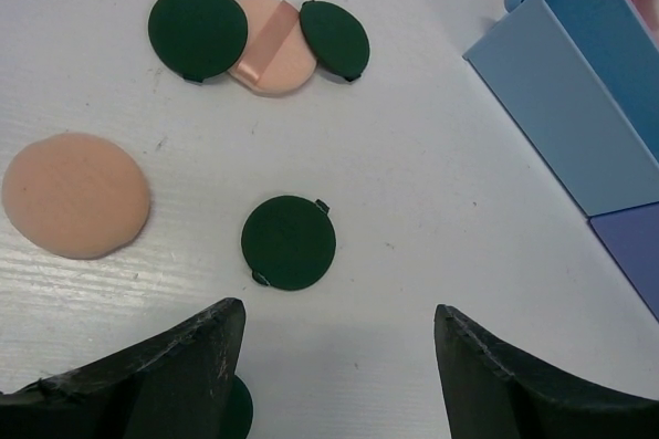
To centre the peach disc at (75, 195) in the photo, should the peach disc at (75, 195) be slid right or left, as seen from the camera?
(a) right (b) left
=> (a)
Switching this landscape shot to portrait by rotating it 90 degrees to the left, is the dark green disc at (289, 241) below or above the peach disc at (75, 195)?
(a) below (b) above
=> (b)
